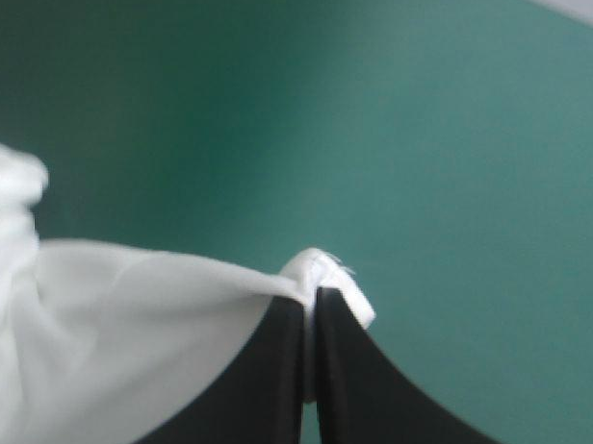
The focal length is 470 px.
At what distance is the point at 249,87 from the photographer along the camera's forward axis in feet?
1.278

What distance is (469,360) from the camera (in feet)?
1.132

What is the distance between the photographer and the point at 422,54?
0.425m

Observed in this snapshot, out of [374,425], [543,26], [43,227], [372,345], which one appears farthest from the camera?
[543,26]

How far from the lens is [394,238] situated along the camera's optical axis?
0.362 meters

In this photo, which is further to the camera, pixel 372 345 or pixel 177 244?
pixel 177 244

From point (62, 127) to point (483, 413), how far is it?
363 mm

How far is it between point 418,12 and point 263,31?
14.9 cm

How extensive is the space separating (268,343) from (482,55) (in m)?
0.425

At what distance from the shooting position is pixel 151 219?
1.107 ft

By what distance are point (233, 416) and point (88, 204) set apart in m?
0.302

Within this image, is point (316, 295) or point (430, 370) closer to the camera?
point (316, 295)

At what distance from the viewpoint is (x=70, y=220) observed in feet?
1.079

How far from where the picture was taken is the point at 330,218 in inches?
14.11

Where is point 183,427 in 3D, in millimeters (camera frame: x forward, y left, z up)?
(66, 15, -27)

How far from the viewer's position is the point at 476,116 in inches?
16.21

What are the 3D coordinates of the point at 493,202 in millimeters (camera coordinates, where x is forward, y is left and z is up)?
(386, -159, 16)

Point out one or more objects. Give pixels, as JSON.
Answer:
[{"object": "T-shirt", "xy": [139, 335]}]
